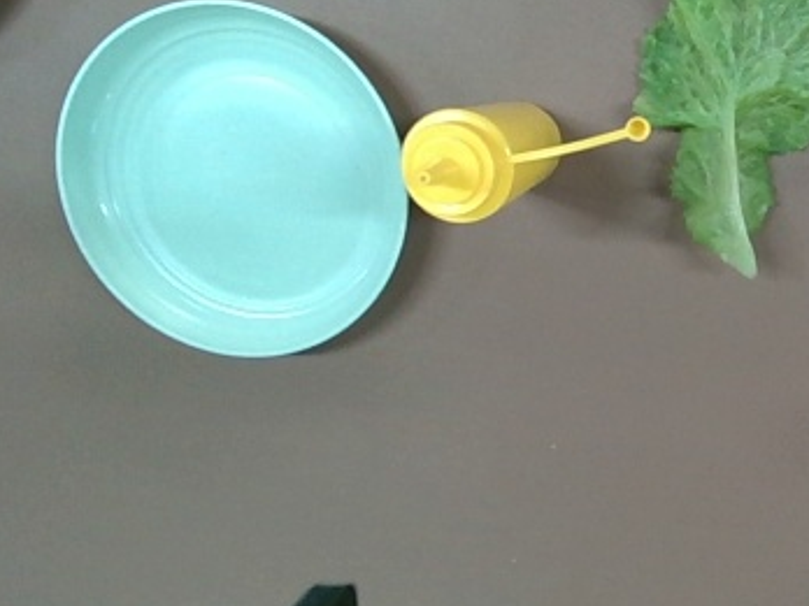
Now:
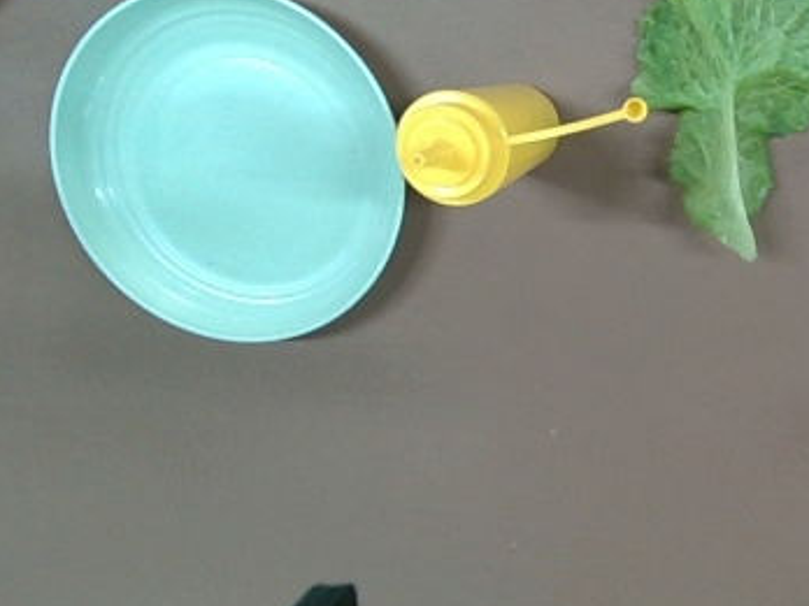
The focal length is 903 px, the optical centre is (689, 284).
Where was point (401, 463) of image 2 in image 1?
[401, 478]
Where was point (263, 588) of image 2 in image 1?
[263, 603]
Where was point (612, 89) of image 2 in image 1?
[614, 107]
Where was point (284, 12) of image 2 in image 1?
[290, 30]
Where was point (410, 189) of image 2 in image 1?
[414, 206]
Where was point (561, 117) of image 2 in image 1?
[564, 135]
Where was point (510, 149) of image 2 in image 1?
[513, 167]
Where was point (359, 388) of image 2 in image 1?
[360, 403]
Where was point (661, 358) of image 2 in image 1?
[661, 374]
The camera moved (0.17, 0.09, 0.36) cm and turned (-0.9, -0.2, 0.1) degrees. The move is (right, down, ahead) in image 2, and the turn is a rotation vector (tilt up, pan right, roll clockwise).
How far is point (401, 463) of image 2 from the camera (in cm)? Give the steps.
In image 1: (401, 478)
Lens distortion: small
With the camera's turn undone = (401, 478) rotated by (0.9, 0.2, -0.1) degrees = (406, 464)
Disparity in x = 406 - 401 = 5 px, too small to triangulate
Depth ≈ 55.7 cm
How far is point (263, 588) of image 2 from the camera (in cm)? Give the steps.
In image 1: (263, 603)
Lens distortion: small
With the camera's turn undone = (263, 603) rotated by (0.9, 0.2, -0.1) degrees = (270, 587)
Disparity in x = 270 - 263 = 7 px, too small to triangulate
Depth ≈ 58.3 cm
